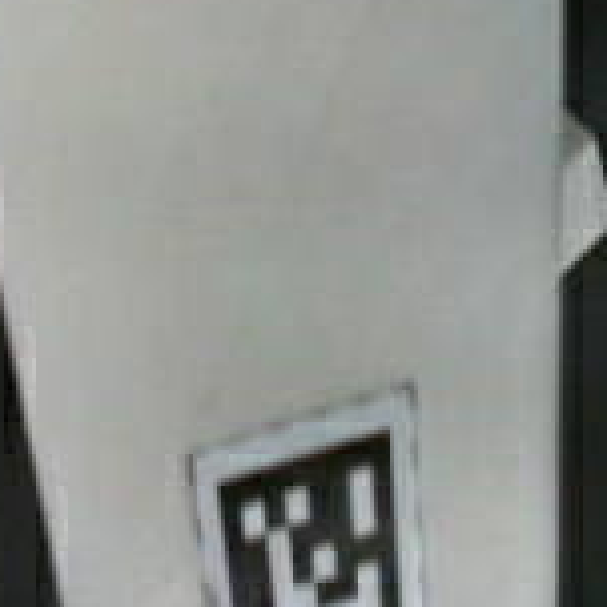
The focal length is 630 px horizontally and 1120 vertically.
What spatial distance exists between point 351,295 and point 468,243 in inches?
0.50

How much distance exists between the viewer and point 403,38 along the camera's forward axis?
0.062m

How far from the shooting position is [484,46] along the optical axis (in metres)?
0.063

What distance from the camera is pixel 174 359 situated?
0.224 ft

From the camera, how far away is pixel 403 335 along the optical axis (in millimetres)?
71

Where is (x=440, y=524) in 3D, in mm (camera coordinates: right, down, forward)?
(16, 15, 77)

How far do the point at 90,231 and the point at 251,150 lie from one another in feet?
0.056

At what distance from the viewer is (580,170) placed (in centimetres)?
21.8

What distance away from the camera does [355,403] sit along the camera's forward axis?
72mm

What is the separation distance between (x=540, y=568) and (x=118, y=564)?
5.1 cm

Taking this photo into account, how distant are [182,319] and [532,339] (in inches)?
1.52

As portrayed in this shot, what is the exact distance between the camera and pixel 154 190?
0.064 m

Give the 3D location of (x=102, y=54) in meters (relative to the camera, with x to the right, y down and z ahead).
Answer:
(-0.019, -0.013, 0.060)

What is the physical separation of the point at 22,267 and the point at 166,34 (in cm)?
2.0

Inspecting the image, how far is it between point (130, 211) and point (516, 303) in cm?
4.2

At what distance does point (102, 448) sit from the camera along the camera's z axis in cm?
7.0

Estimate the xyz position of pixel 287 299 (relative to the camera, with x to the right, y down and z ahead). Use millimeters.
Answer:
(-2, 0, 68)

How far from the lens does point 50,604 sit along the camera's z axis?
266 mm
